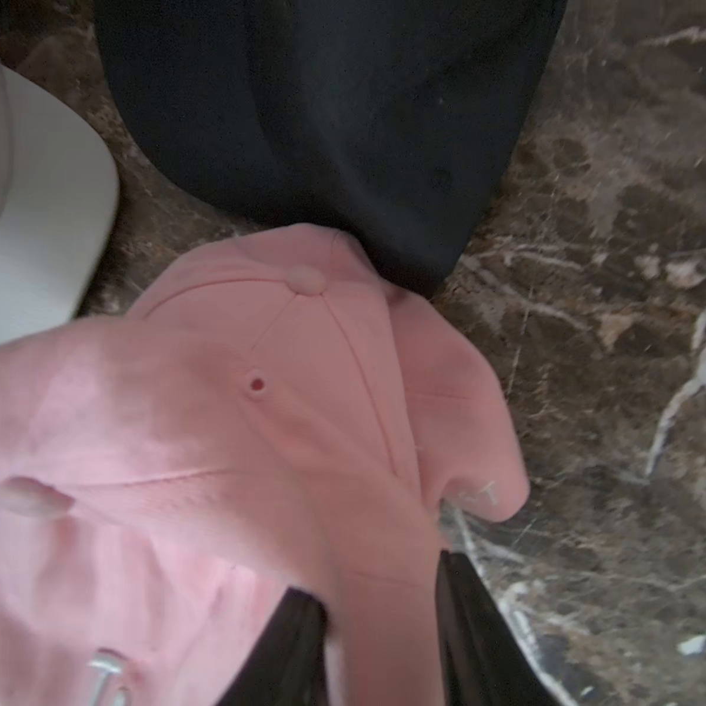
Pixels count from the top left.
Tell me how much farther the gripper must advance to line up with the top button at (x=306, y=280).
about 3.1 inches

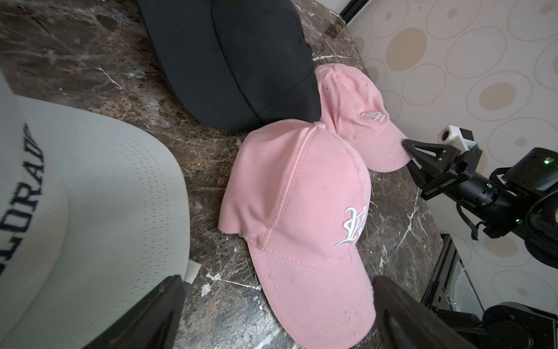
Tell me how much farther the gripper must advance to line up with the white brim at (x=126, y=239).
about 1.7 inches

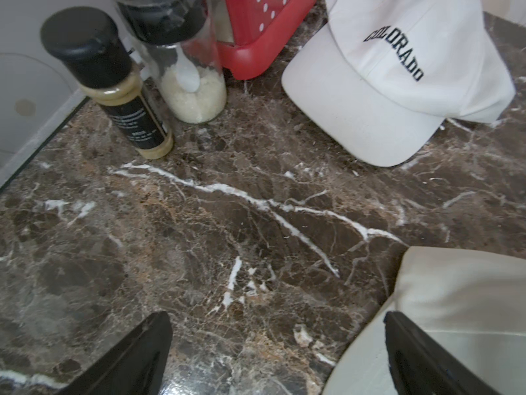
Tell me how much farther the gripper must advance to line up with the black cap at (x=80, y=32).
about 3.6 inches

